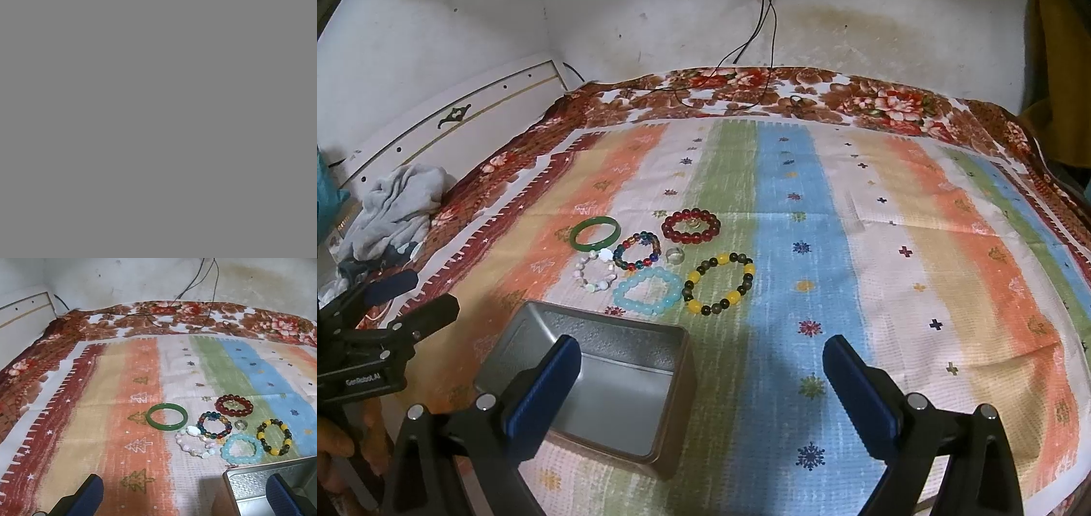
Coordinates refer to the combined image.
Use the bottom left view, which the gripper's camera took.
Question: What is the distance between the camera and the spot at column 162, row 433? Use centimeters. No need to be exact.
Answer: 31 centimeters

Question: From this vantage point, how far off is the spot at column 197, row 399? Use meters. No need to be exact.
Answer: 0.40 meters

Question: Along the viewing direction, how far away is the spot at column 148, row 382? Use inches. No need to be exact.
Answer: 18 inches

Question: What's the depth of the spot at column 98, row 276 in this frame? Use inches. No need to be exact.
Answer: 40 inches

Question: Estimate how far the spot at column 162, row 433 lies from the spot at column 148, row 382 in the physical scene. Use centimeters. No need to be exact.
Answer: 17 centimeters

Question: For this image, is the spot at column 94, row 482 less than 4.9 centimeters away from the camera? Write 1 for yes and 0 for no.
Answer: 0

